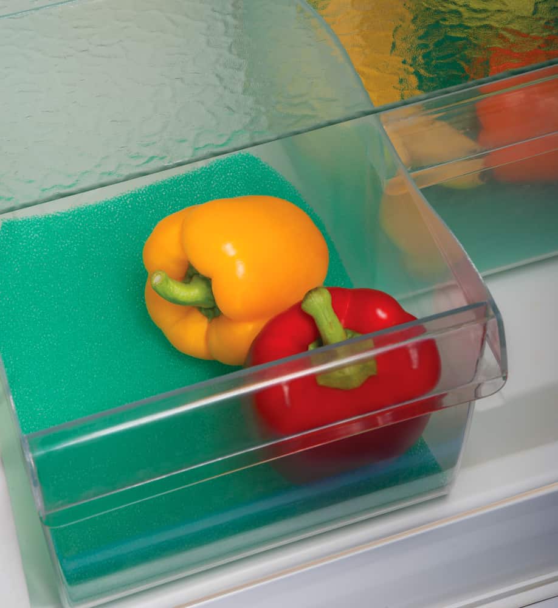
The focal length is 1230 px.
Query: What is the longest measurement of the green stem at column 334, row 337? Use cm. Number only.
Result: 4.8
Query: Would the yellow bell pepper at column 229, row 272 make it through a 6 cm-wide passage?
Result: No
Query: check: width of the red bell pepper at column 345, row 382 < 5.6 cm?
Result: No
